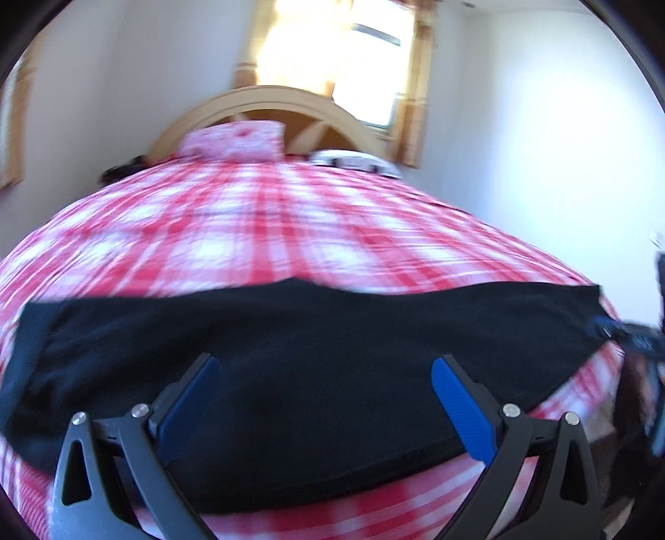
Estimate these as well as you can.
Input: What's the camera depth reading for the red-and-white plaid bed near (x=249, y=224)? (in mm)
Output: approx. 361 millimetres
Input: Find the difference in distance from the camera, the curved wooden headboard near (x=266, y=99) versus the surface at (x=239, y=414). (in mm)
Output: approx. 1243 millimetres
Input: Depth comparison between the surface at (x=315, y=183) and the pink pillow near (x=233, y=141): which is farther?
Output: the pink pillow near (x=233, y=141)
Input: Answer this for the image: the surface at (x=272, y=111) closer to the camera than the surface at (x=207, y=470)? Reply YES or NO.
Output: NO
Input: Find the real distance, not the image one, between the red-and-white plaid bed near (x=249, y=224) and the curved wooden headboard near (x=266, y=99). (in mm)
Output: approx. 1542 millimetres
